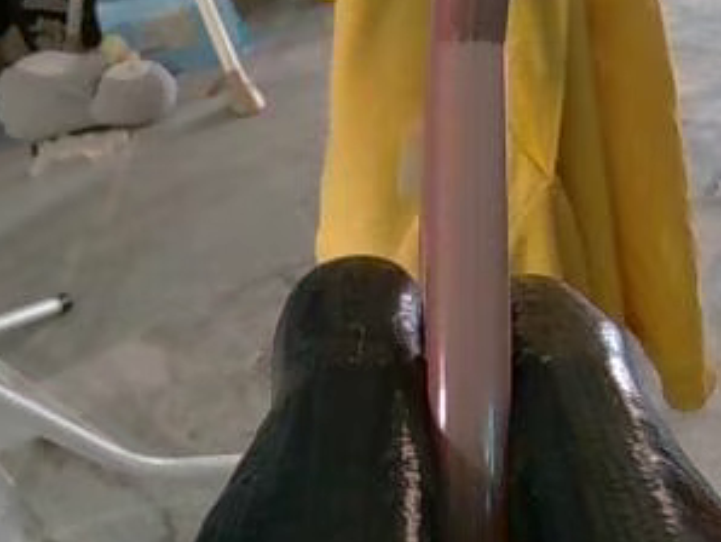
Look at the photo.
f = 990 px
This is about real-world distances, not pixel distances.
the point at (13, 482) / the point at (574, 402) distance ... 50.7in
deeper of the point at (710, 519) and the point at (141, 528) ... the point at (141, 528)
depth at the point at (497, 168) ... 3.3in
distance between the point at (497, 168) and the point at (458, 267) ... 0.4in
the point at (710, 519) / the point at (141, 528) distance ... 45.7in
